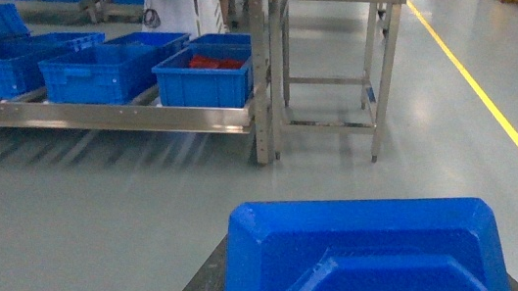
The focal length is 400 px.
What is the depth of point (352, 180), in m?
1.818
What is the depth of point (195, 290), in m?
0.069
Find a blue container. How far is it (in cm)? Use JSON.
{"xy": [396, 280], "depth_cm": 6.1}
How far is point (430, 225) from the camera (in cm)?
6.6
